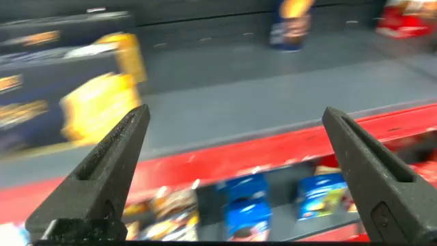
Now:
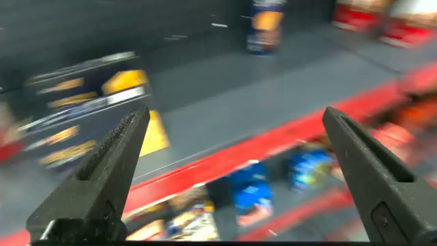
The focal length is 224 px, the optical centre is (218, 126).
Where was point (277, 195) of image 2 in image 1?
[277, 218]
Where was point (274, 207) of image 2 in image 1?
[271, 232]
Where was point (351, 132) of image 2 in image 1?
on the gripper
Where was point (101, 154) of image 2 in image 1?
on the gripper
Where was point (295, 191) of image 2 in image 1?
[301, 220]
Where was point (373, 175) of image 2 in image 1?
on the gripper
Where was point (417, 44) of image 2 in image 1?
out of view
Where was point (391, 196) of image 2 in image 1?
on the gripper
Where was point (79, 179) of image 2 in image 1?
on the gripper
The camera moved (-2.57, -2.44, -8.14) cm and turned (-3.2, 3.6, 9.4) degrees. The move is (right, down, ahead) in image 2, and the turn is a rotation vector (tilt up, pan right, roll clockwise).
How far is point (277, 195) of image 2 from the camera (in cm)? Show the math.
Match in image 1: (277, 218)
Lens distortion: small
Without the rotation = (277, 218) rotated by (3.2, -3.6, -9.4) degrees = (274, 193)
Disparity in x = 274 − 277 = -3 px, too small to triangulate
Depth by eye ≈ 67.5 cm
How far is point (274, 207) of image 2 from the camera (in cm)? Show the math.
Match in image 1: (271, 232)
Lens distortion: small
Without the rotation = (271, 232) rotated by (3.2, -3.6, -9.4) degrees = (270, 207)
Disparity in x = 270 − 274 = -4 px, too small to triangulate
Depth by eye ≈ 65.6 cm
